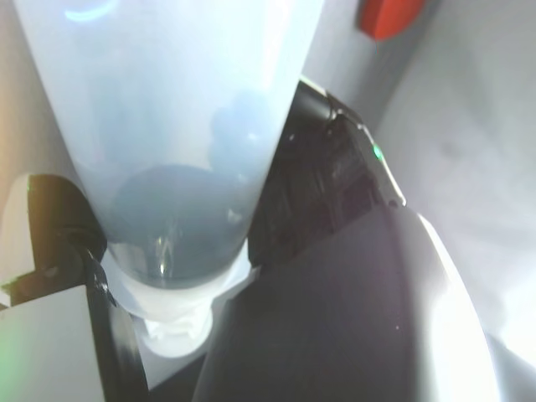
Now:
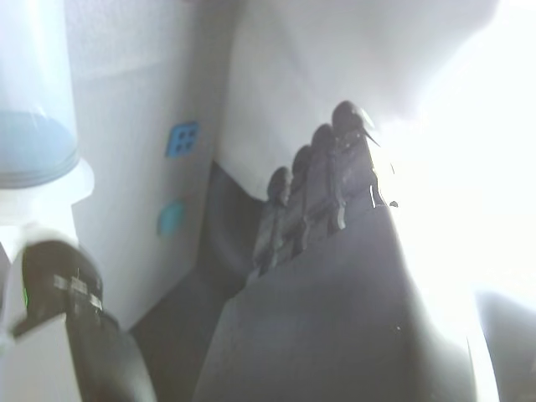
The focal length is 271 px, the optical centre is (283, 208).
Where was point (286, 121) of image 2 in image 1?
[436, 192]
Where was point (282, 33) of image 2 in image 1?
[458, 91]
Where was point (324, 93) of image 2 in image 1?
[502, 168]
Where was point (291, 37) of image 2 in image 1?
[470, 97]
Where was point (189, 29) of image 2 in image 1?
[351, 84]
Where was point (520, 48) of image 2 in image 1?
out of view
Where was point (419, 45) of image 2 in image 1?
out of view
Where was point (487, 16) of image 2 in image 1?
out of view
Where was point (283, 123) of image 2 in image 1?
[430, 193]
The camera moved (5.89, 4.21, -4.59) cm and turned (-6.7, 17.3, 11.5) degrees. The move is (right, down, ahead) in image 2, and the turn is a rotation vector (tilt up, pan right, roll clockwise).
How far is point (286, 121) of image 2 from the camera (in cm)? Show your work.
Match in image 1: (436, 192)
Lens distortion: small
With the camera's turn undone = (436, 192) rotated by (6.7, -17.3, -11.5) degrees = (335, 143)
Shift in x = 335 - 286 = 49 px
Pixels from centre = 335 - 283 = 52 px
Depth = (focal length * move right - pixels from centre * move ahead) / shift = (271 * 5.89 - 52 * (-4.59)) / 49 = (1596.19 - (-238.68)) / 49 = 1834.87 / 49 = 37.4 cm
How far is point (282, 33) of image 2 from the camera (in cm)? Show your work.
Match in image 1: (458, 91)
Lens distortion: small
With the camera's turn undone = (458, 91) rotated by (6.7, -17.3, -11.5) degrees = (339, 45)
Shift in x = 339 - 282 = 57 px
Pixels from centre = 339 - 283 = 56 px
Depth = (focal length * move right - pixels from centre * move ahead) / shift = (271 * 5.89 - 56 * (-4.59)) / 57 = (1596.19 - (-257.04)) / 57 = 1853.23 / 57 = 32.5 cm
